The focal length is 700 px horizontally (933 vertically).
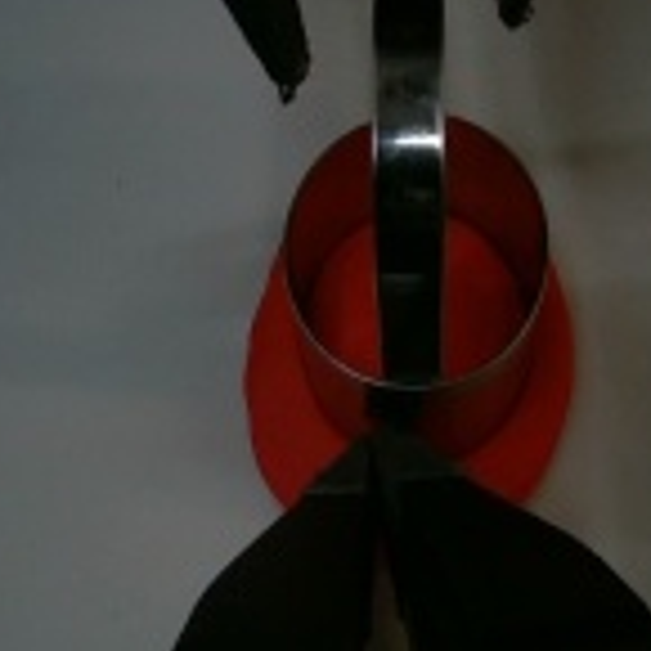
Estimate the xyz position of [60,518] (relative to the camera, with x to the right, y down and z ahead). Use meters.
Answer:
(-0.063, 0.035, 0.170)

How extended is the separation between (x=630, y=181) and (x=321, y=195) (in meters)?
0.092

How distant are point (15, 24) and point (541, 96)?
0.177 metres

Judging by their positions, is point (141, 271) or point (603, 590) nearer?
point (603, 590)

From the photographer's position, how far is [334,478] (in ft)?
0.391

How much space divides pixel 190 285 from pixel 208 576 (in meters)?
0.062

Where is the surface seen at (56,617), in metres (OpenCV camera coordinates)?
(-0.061, 0.050, 0.161)

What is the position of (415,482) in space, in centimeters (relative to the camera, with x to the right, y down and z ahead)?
(1.5, 1.9, 11.5)

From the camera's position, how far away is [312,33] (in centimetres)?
22.8

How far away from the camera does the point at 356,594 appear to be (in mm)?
87

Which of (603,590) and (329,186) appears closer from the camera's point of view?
(603,590)

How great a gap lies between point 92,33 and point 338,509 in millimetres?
182

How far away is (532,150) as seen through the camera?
7.75 inches

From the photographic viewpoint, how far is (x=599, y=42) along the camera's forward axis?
0.689 ft

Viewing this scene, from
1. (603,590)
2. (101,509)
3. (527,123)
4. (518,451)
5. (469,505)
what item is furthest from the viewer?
(527,123)

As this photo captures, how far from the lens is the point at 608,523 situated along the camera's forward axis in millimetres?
151

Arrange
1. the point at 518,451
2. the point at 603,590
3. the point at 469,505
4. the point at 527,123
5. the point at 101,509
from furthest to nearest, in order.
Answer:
the point at 527,123, the point at 101,509, the point at 518,451, the point at 469,505, the point at 603,590

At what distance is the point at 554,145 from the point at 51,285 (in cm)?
14.4

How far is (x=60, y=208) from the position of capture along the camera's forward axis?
21.1 centimetres

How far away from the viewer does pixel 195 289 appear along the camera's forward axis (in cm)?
19.3

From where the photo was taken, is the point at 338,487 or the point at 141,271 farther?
the point at 141,271

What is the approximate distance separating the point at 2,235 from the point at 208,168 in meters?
0.062

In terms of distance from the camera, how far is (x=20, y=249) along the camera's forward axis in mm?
207
